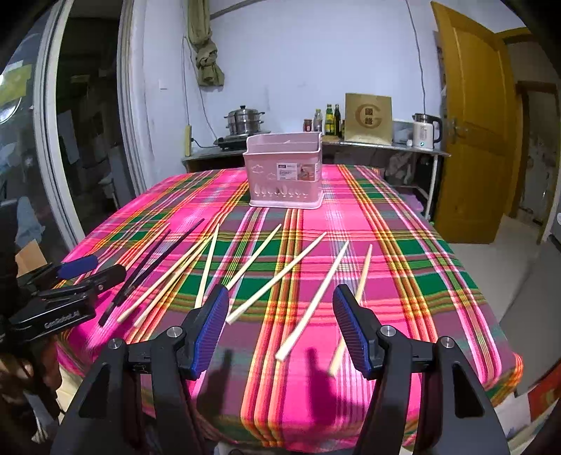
The distance from the camera to the pink utensil basket comes out to 37.9 cm.
The breadth of the pink utensil basket is about 14.3 cm.
